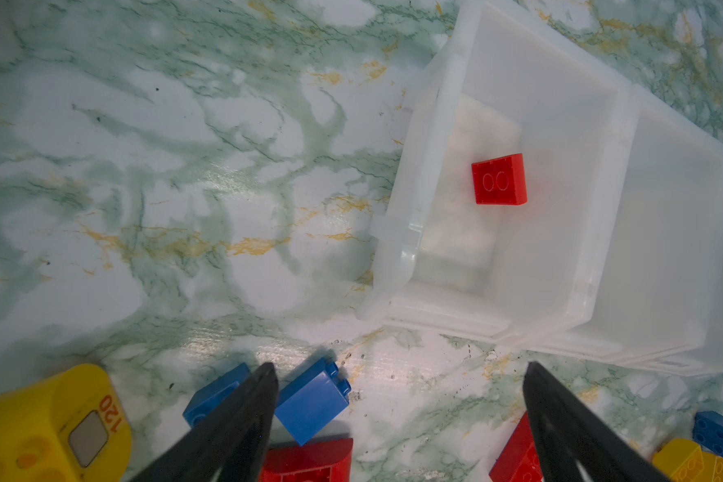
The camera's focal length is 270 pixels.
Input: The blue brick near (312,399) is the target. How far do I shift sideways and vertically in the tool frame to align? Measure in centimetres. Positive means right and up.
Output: (-5.5, -9.4)
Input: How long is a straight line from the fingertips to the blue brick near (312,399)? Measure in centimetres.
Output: 12.1
